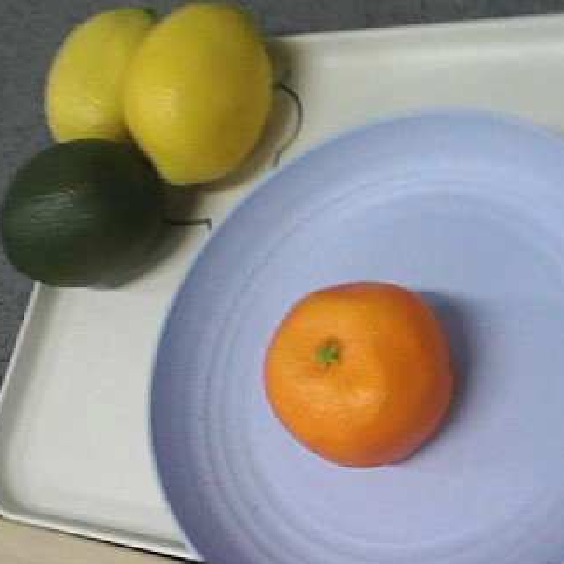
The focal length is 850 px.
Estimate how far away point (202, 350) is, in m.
0.393
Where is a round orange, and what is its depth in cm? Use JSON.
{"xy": [355, 376], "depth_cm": 31.0}
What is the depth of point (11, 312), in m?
0.472
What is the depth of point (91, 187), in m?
0.391
